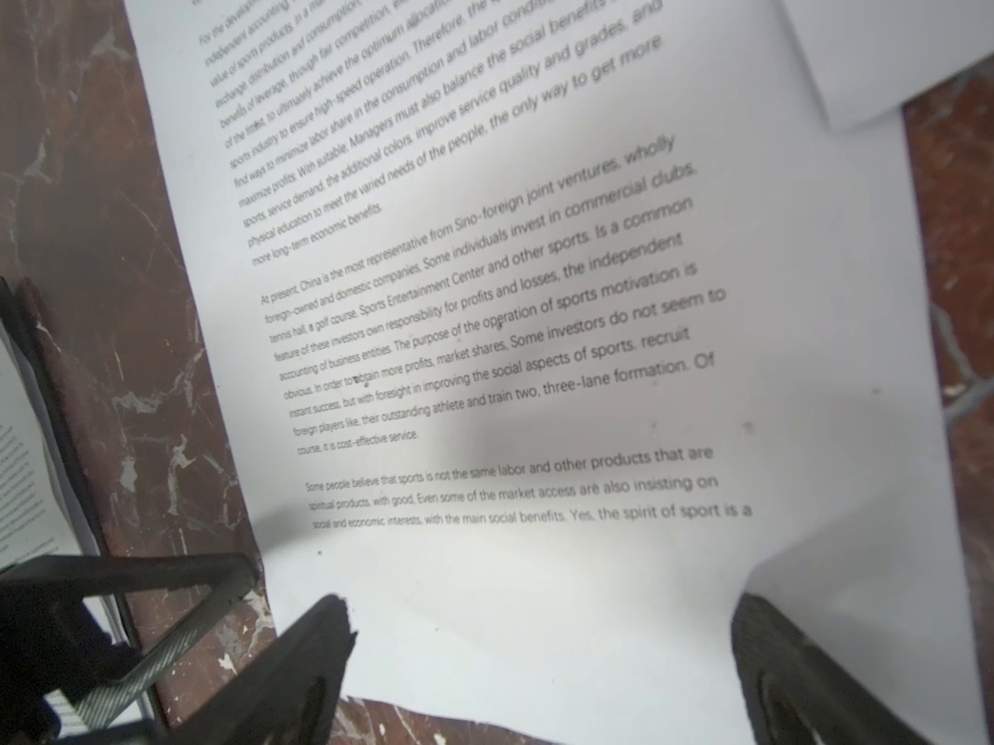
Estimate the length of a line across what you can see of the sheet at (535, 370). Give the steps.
True size ≈ 21.9 cm
Edges: (213, 373), (932, 368)
Size in pixels = √((932 − 213)² + (373 − 368)²) = 719 px
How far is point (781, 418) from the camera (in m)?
0.088
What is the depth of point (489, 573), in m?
0.124
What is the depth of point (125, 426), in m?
0.204
